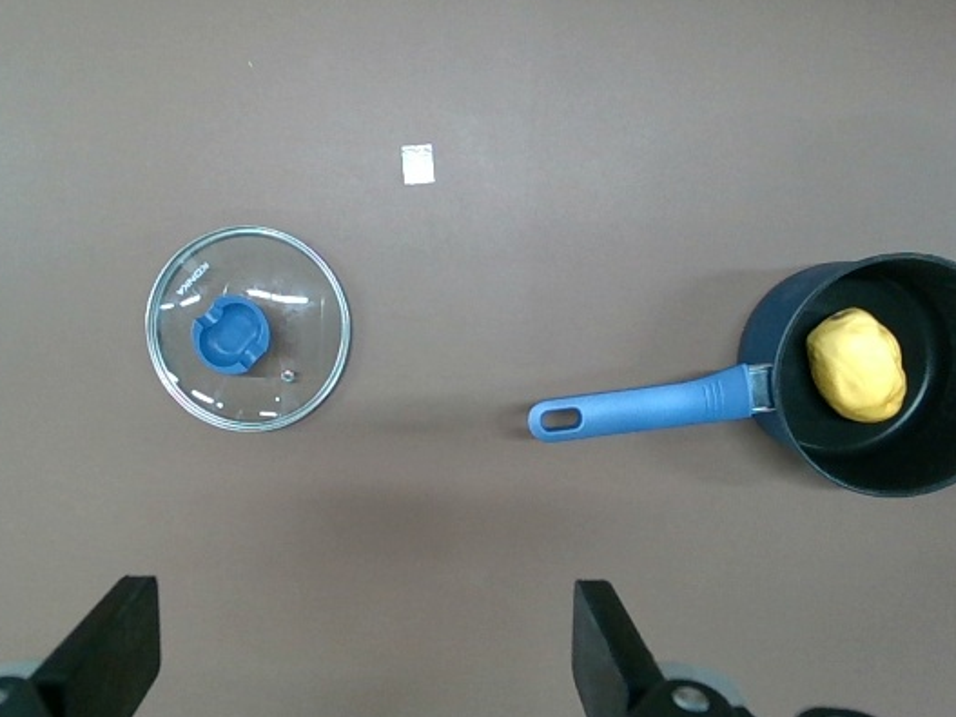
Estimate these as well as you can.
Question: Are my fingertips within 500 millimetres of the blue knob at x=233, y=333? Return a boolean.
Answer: True

